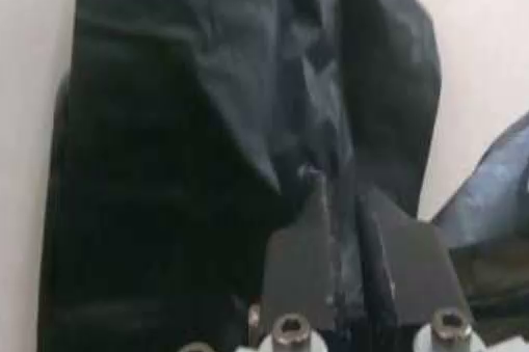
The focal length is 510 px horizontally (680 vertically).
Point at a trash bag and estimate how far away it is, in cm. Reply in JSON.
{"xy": [257, 59], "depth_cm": 32.3}
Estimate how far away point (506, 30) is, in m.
0.486
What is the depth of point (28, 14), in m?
0.334
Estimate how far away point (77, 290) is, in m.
0.319
